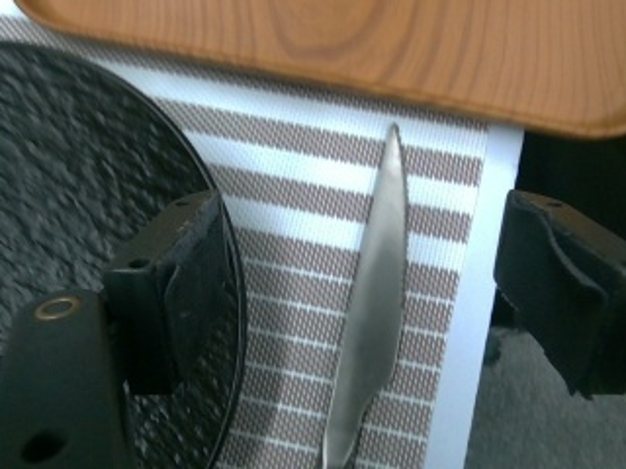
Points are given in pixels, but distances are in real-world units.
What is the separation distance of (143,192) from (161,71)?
0.183 ft

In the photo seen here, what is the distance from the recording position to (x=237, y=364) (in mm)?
152

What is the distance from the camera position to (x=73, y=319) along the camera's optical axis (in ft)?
0.230

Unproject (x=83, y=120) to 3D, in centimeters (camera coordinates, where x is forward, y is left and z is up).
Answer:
(16.1, 8.5, 4.3)

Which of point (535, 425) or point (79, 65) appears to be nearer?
point (79, 65)

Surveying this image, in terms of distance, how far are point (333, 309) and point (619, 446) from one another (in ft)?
3.126

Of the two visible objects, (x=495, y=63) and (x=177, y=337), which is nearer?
(x=177, y=337)

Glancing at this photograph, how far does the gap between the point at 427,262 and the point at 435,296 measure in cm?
1.4

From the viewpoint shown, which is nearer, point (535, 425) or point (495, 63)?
point (495, 63)

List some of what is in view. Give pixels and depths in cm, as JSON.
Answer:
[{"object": "striped mat", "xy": [310, 213], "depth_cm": 16.9}]

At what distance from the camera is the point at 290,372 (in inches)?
6.77

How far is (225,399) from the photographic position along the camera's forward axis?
0.150 metres

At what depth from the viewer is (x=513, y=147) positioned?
162 mm

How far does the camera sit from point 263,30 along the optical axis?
17.3 cm

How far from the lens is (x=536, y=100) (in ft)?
0.531

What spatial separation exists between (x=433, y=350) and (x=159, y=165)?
0.126m

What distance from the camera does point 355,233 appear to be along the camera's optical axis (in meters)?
0.167

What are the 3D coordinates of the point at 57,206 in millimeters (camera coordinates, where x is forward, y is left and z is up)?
(167, 98, 11)
